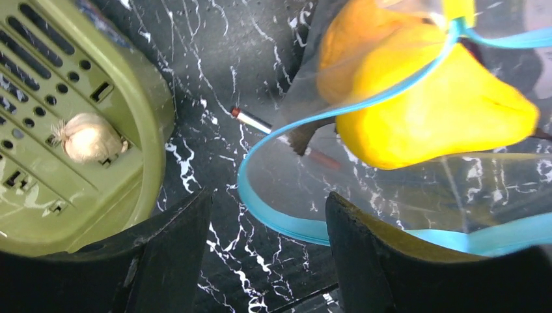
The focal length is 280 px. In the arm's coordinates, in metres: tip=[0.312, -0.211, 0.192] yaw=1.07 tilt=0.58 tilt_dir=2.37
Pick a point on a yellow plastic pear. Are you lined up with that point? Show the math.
Yellow plastic pear: at (463, 113)
Going straight down, the gripper lands at: (244, 127)
Error right in the image: about 0.099 m
Error up in the image: about 0.042 m
Image right, in the arm's axes = (cos(yaw), sin(yaw)) = (cos(1.07), sin(1.07)) = (0.480, 0.877)
Image up, in the arm's axes = (-sin(yaw), cos(yaw)) = (-0.877, 0.480)
Move = error right * image right + error up * image up = 0.099 * (0.480, 0.877) + 0.042 * (-0.877, 0.480) = (0.011, 0.107) m
Goal = tip + move = (0.312, -0.211) + (0.011, 0.107) = (0.323, -0.104) m
Distance to move = sqrt(0.011^2 + 0.107^2) = 0.108 m
Lined up (within 0.02 m)? 0.108 >= 0.02, so no
